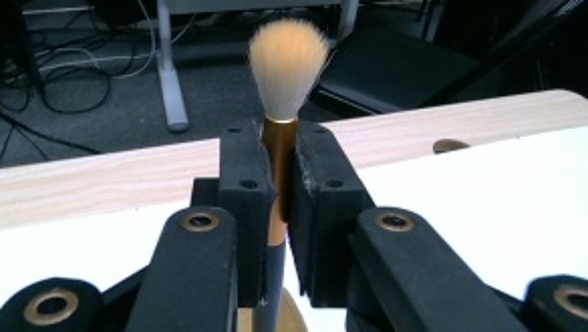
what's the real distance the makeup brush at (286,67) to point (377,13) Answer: The distance is about 2.5m.
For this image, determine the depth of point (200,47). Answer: It's roughly 1.9m from the lens.
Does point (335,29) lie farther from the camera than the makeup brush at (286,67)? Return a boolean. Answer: true
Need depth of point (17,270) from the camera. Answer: It's 0.3m away.
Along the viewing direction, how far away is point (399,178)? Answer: Its depth is about 0.4m.
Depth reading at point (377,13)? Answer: Looks like 2.4m.
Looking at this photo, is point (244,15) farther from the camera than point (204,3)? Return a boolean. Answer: true
